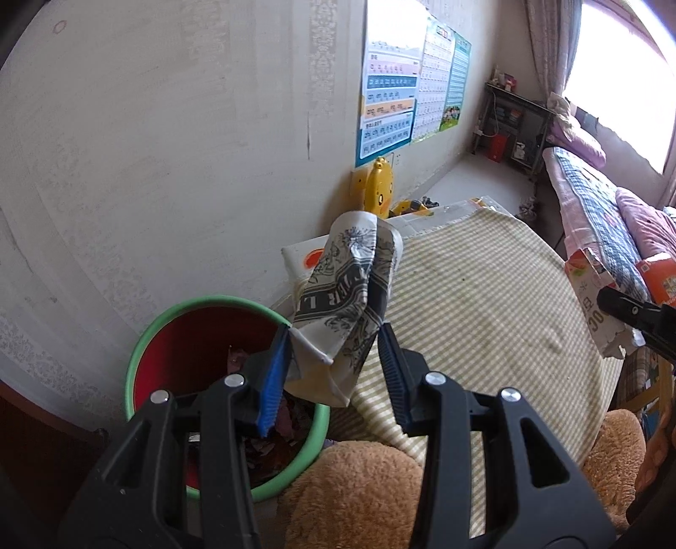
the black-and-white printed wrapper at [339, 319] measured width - 38 mm.
